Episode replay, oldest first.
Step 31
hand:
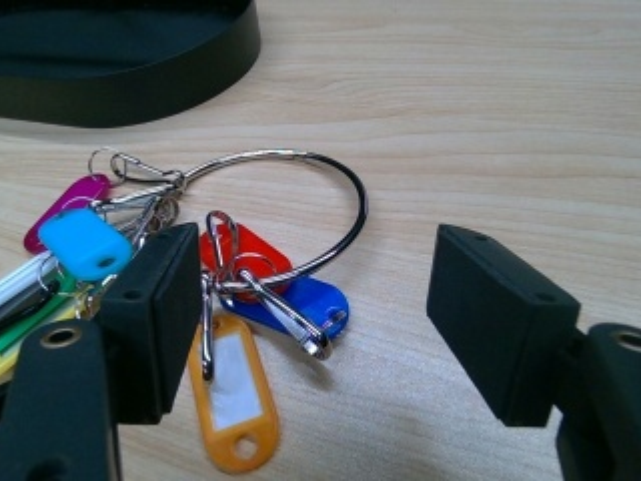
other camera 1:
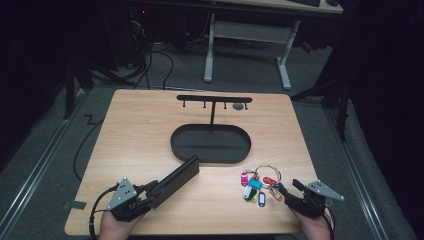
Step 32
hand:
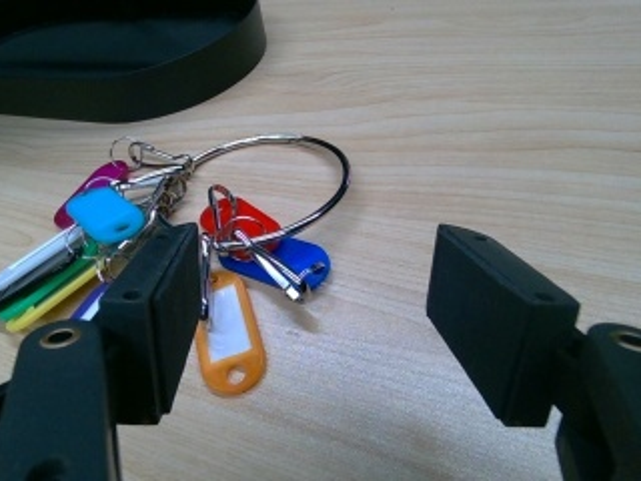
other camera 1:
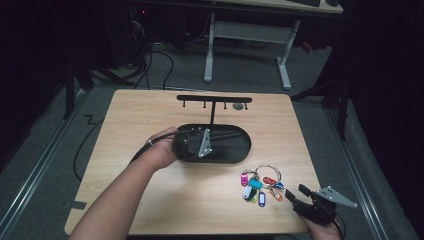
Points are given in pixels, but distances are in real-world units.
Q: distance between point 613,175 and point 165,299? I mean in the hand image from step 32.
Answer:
About 7.1 inches
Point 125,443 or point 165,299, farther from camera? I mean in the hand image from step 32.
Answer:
Point 125,443
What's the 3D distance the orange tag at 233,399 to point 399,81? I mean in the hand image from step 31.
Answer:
About 7.3 inches
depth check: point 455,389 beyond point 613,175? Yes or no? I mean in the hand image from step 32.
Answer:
No
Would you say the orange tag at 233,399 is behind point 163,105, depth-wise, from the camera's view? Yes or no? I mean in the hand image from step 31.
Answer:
No
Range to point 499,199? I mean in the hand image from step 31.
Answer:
About 6.9 inches
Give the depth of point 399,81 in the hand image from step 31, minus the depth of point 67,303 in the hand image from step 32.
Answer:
2.9 inches
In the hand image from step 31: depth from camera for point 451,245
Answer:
About 3.7 inches
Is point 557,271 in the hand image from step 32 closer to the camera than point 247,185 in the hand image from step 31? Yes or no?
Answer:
Yes
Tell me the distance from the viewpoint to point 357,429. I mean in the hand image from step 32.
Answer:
About 4.9 inches
